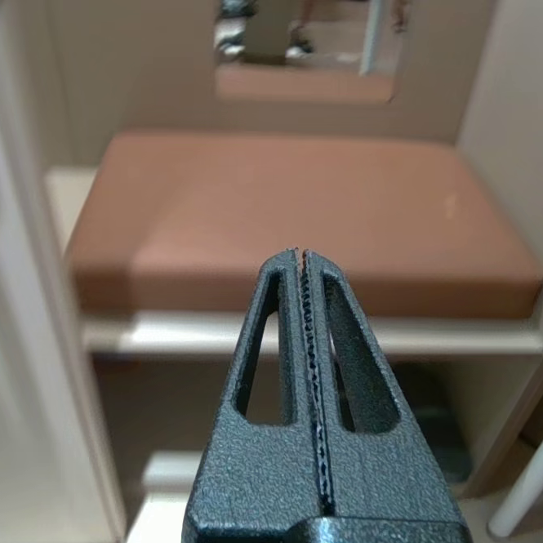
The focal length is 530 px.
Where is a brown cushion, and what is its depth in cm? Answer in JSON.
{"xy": [207, 198], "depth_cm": 86.5}
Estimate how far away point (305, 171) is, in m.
0.952
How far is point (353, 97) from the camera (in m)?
1.056
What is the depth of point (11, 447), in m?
0.734
